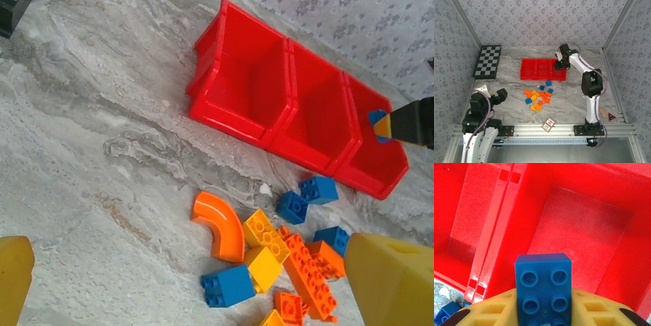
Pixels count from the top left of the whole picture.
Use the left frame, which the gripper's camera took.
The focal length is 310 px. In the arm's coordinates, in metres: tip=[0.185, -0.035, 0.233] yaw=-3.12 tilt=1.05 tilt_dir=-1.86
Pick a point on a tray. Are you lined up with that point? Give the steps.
Tray: at (235, 115)
Where the gripper would land if it went straight down: (63, 293)
Offset right in the picture: about 0.163 m
Offset up in the picture: about 0.205 m
Picture right, in the arm's axes = (cos(yaw), sin(yaw)) = (cos(-3.12), sin(-3.12)) = (-1.000, -0.022)
Picture up, in the arm's axes = (-sin(yaw), cos(yaw)) = (0.022, -1.000)
Move = offset right * picture right + offset up * picture up = 0.163 * (-1.000, -0.022) + 0.205 * (0.022, -1.000) = (-0.158, -0.209) m
Goal = tip + move = (0.185, -0.035) + (-0.158, -0.209) = (0.027, -0.244) m
Length of the move = sqrt((-0.158)^2 + (-0.209)^2) = 0.262 m
Lined up (within 0.02 m)? 0.262 >= 0.02, so no
